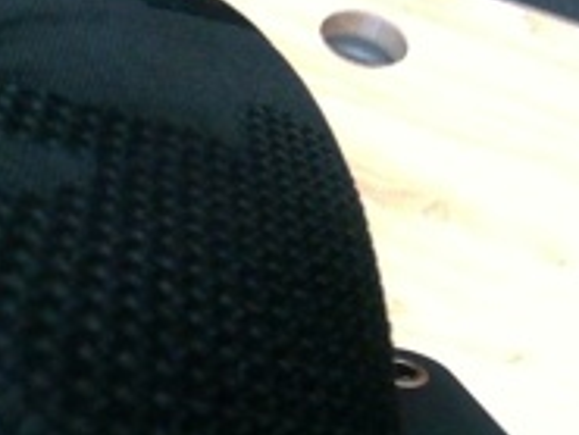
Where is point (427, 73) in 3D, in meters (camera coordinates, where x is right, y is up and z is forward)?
(0.073, 0.078, 0.392)

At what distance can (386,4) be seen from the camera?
1.396 ft

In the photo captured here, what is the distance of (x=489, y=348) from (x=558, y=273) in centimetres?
5.8

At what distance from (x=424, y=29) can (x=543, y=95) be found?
0.075 m

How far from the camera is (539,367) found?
289 mm

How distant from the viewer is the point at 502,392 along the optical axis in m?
0.278

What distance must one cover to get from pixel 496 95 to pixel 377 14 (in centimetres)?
8.4

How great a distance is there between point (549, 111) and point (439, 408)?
346 millimetres

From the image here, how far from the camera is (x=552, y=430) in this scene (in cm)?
27.3

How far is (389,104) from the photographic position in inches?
14.53

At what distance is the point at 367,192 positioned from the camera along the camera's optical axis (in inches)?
12.87

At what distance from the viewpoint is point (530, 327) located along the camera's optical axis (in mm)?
300

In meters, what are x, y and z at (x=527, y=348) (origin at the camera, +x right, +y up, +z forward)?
(0.094, -0.053, 0.293)

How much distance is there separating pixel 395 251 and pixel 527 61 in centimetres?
17.5

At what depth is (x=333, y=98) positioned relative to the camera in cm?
36.2

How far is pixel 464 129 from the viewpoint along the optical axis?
369 mm

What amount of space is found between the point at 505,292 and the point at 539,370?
3.6 centimetres

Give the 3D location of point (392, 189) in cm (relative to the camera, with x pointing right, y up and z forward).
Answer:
(4.6, 1.3, 33.1)
